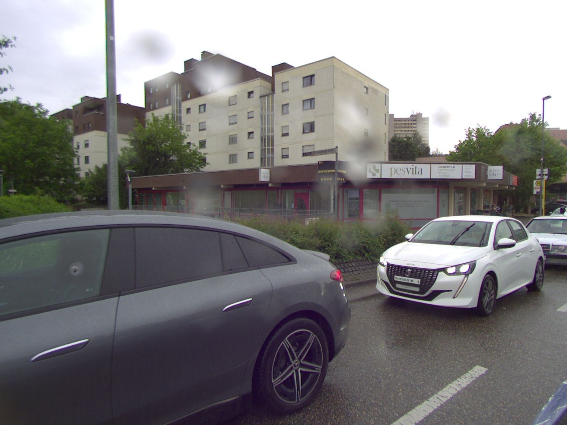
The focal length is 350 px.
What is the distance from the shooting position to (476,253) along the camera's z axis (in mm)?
5069

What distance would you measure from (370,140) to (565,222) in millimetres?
38363

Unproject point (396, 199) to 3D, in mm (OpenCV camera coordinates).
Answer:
(6956, -767, 21528)

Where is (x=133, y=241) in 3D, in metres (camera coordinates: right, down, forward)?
(-0.89, 0.16, 2.12)

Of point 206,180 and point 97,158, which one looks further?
point 97,158

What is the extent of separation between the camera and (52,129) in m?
37.3

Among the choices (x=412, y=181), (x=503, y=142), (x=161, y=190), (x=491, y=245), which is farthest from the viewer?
(x=503, y=142)

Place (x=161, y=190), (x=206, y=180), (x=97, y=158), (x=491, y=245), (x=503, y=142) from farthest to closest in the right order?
(x=97, y=158) > (x=503, y=142) > (x=161, y=190) > (x=206, y=180) > (x=491, y=245)

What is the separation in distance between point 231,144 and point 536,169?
123 ft

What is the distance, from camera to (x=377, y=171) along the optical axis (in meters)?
20.1

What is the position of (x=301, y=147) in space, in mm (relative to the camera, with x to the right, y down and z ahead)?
(2258, -7690, 43179)

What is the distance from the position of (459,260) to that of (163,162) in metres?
39.6

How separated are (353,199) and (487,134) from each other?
28.1 meters

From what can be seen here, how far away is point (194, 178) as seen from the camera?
30079 millimetres

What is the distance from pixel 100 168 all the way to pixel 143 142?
24.4m

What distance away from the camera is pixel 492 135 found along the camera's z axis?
4103cm

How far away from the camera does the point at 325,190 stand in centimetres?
2328

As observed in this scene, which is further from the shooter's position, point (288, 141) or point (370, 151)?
point (370, 151)

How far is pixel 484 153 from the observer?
4069 cm

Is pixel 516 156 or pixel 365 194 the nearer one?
pixel 365 194

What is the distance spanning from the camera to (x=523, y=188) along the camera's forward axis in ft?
119

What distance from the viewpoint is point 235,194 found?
2880 centimetres

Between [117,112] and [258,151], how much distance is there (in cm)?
4252
